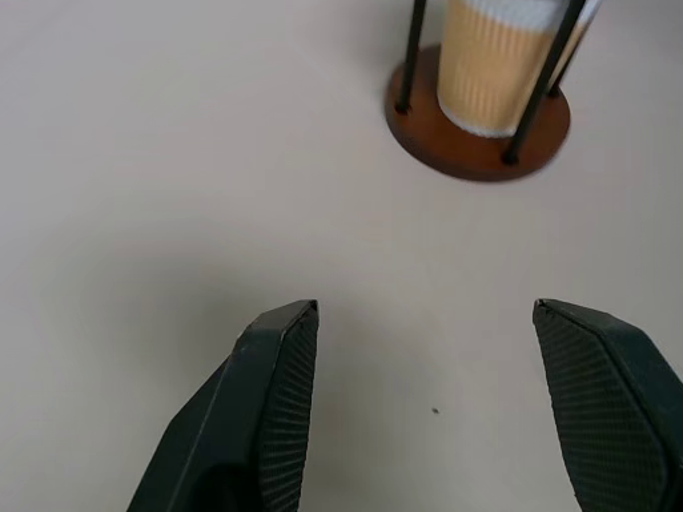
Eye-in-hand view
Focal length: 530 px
Depth estimate for the holder at 474,158, please.
24.4 cm
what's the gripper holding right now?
nothing, it's empty
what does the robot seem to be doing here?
maybe reaching toward the cup and its holder
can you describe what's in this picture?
two dark ridged gripper fingers are open over a pale surface, with a ribbed tan and white paper cup standing on a round brown base with black rods near the top.
At what distance from the camera does the surface at 228,369 appear?
7.2 cm
